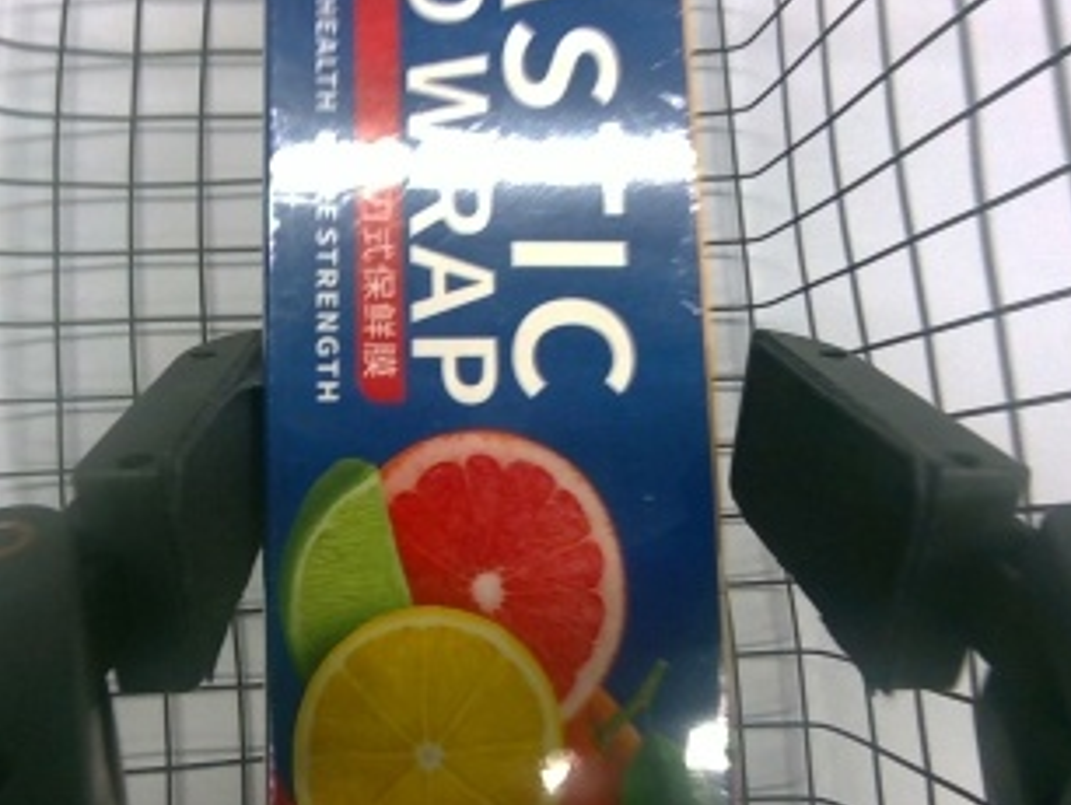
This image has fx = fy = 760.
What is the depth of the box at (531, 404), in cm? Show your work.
Real span: about 4.3 cm
Edge pixels: (271, 404), (705, 404)
Apparent span = 705 - 271 = 434 px
Distance from the camera = focal length * real span / apparent span = 760 * 4.3 / 434 = 7.5 cm
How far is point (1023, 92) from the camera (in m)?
0.161
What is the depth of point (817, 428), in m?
0.085
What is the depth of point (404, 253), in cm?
7.7
